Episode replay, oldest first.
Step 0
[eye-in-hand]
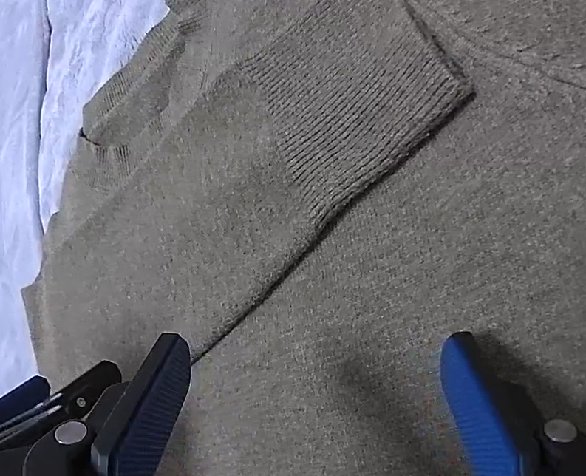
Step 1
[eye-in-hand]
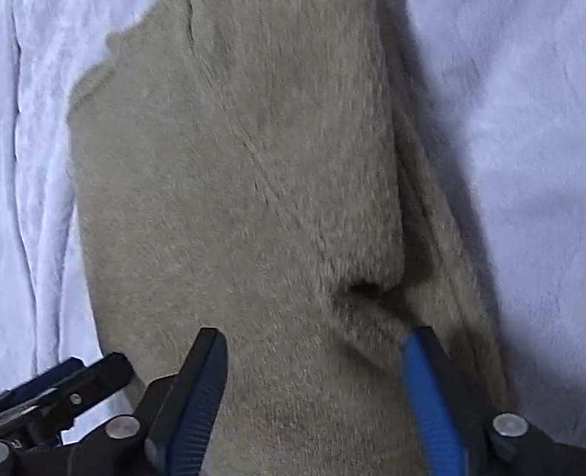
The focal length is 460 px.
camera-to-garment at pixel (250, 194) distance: 16.1 cm
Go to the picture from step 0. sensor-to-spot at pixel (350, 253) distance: 14.2 cm
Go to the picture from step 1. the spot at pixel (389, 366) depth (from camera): 12.9 cm
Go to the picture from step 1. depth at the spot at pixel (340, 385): 14.1 cm
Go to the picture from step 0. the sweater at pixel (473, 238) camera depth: 11.6 cm
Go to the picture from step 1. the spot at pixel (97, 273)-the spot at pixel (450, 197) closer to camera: The spot at pixel (450, 197)
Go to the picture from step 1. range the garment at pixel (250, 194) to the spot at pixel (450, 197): 6.9 cm
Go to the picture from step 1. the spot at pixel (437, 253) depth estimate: 12.4 cm
